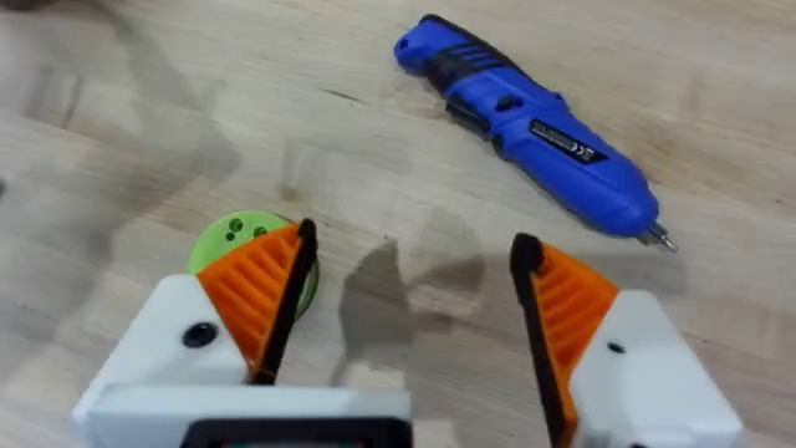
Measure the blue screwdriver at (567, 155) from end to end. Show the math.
Physical size ~ 21.9 cm
Edge pixels: (410, 30), (667, 234)
Apparent size = sqrt((667 - 410)**2 + (234 - 30)**2) = 328 px
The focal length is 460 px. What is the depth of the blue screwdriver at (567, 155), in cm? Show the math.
Depth = focal length * physical size / apparent size = 460 * 21.9 / 328 = 30.7 cm
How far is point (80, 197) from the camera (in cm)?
35.5
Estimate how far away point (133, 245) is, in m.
0.345
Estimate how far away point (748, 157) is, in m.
0.308
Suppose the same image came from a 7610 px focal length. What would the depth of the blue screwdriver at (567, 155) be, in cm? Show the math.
Depth = focal length * physical size / apparent size = 7610 * 21.9 / 328 = 508.1 cm
